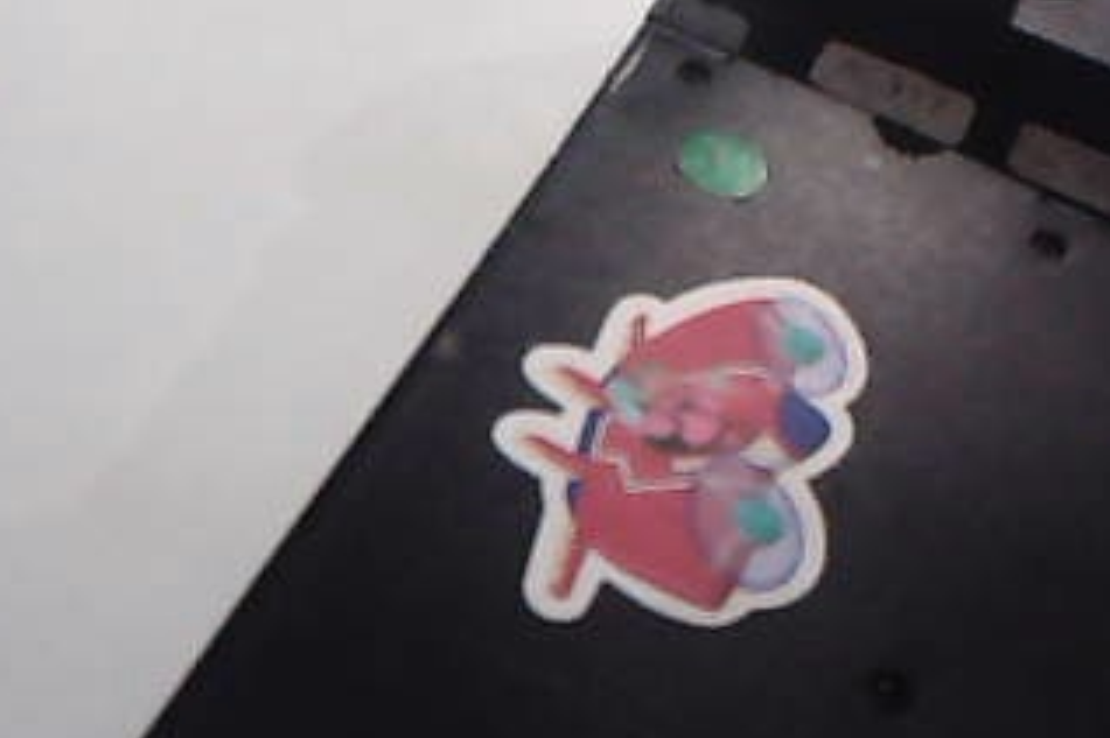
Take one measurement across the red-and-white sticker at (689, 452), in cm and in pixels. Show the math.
Real size ≈ 3.5 cm
Edge pixels: (505, 452), (842, 452)
Apparent size = 842 - 505 = 337 px
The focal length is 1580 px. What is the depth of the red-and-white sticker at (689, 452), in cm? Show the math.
Distance = focal length * real size / apparent size = 1580 * 3.5 / 337 = 16.4 cm
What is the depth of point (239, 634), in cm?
13.7
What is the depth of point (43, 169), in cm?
20.1
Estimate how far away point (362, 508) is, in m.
0.146
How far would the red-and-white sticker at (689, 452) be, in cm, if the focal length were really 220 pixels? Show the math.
Distance = focal length * real size / apparent size = 220 * 3.5 / 337 = 2.3 cm
